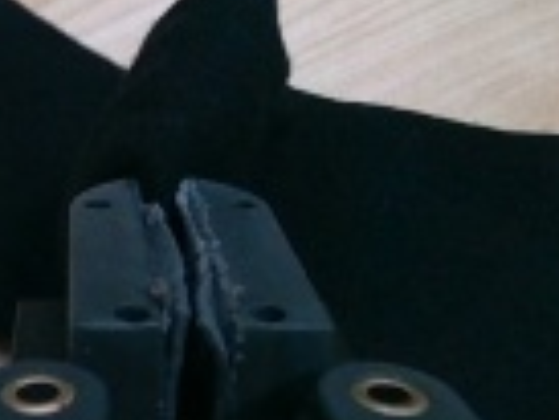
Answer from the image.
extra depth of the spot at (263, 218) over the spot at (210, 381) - 2.3 centimeters.
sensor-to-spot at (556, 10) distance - 28.3 centimeters.
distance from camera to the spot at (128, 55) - 21.9 centimeters.
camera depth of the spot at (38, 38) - 20.1 centimeters.
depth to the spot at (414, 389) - 7.7 centimeters.
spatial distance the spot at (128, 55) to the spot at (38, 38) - 2.6 centimeters.
